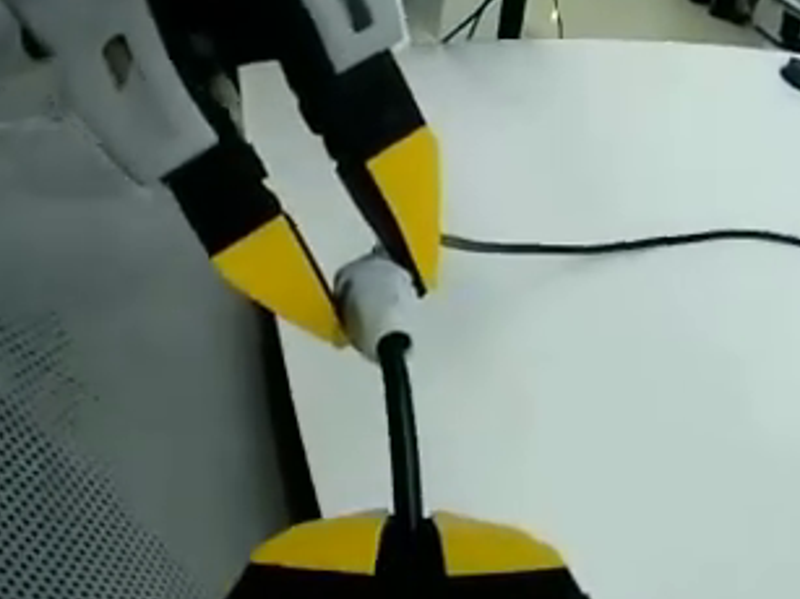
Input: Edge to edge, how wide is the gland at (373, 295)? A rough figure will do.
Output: About 20mm.
